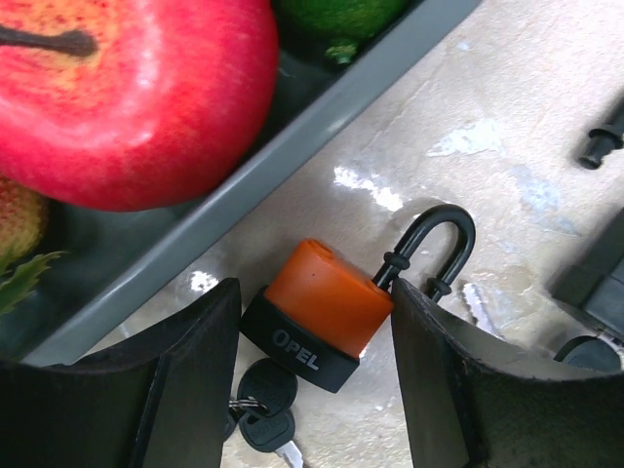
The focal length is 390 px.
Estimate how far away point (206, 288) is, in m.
0.155
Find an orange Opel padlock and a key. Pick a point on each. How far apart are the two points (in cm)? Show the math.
Orange Opel padlock: at (322, 311), depth ~ 13.6 cm
Key: at (267, 382), depth ~ 15.4 cm
Offset in the image plane ~ 3.9 cm
Depth offset = 15.4 - 13.6 = 1.8 cm
Total distance = sqrt(offset in the image plane**2 + depth offset**2) = sqrt(3.9**2 + 1.8**2) = 4.3 cm
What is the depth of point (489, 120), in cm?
14.9
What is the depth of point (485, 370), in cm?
6.2
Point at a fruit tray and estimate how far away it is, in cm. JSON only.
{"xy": [124, 255], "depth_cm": 14.8}
